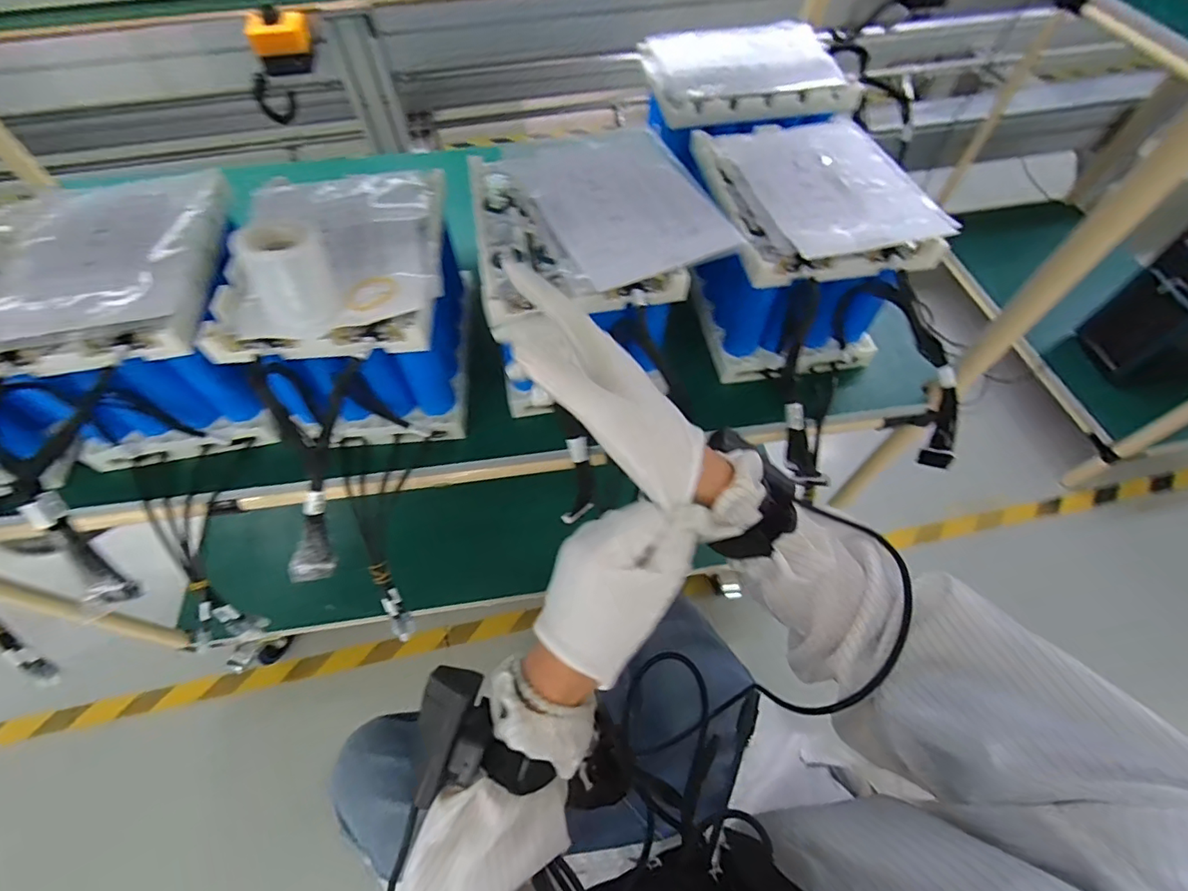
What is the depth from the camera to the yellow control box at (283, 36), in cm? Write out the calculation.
Edge pixels: (271, 4), (271, 76)
Physical span parallel to the image plane ≈ 12.1 cm
Apparent span = 76 − 4 = 72 px
Focal length ≈ 510 px
Distance = focal length × physical span ÷ apparent span = 510 × 12.1 ÷ 72 = 85.7 cm
